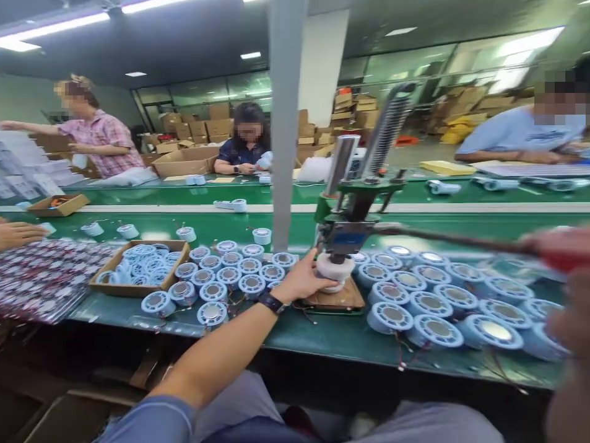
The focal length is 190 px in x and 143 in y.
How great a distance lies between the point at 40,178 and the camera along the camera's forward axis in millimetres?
806

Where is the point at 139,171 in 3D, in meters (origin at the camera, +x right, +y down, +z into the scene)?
(-1.105, -0.491, 1.153)

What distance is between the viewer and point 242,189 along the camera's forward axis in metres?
1.097

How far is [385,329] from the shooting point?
0.420m

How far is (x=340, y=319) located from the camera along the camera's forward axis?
44.2 centimetres

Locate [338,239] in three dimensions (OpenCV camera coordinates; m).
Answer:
(0.062, 0.038, 0.340)

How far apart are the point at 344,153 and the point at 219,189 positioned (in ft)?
3.039

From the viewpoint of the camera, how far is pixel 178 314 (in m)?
0.383

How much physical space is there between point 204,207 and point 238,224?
18.3 centimetres

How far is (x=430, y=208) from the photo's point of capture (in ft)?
1.187

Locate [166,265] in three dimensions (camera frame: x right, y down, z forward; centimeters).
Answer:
(-34.4, 15.7, 45.2)

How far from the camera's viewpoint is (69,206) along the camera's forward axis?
722mm

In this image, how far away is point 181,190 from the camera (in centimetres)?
117.3

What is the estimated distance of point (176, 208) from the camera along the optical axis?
0.823 metres
